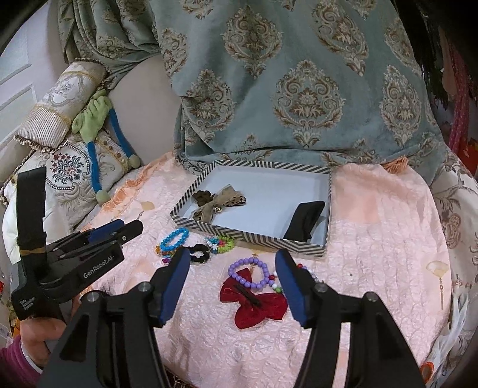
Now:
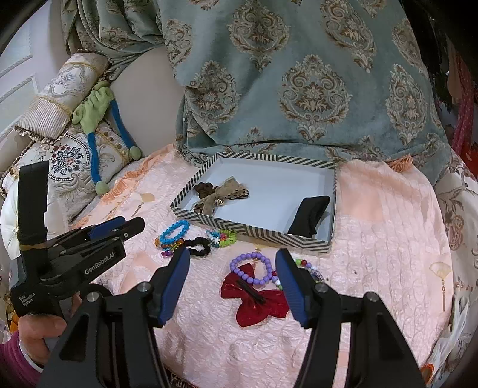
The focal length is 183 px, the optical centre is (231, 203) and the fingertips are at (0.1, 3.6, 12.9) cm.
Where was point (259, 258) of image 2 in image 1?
[256, 263]
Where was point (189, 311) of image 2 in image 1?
[189, 315]
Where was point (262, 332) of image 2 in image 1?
[260, 334]
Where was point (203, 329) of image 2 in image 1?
[202, 332]
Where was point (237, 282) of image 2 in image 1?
[235, 287]
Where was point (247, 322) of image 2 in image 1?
[245, 325]
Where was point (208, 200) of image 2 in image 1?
[207, 208]
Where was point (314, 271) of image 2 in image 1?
[310, 274]
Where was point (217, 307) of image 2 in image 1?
[216, 311]
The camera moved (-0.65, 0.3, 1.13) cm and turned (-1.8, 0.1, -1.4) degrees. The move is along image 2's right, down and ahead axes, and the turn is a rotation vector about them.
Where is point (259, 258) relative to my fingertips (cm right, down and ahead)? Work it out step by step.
Match in image 1: (256, 263)
Lens distortion: small
Without the rotation = (256, 263) rotated by (1.8, -0.1, 1.4) degrees = (254, 257)
Shift in x = 254 - 259 = -5 px, too small to triangulate
Estimated depth: about 29.0 cm
Right of the camera: about 4.6 cm
Down from the camera: about 9.0 cm
From the fingertips = (right, down, depth) - fingertips = (4.6, 9.0, 29.0) - (0.1, 3.6, 12.9) = (4.5, 5.4, 16.1) cm
Between the fingers? no
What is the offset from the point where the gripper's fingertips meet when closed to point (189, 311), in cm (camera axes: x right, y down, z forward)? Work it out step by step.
Match in image 1: (189, 315)
Lens distortion: too large to triangulate
Estimated depth: about 24.1 cm
Right of the camera: about -6.4 cm
Down from the camera: about 16.6 cm
From the fingertips = (right, down, depth) - fingertips = (-6.4, 16.6, 24.1) - (0.1, 3.6, 12.9) = (-6.5, 13.0, 11.2) cm
Between the fingers? no
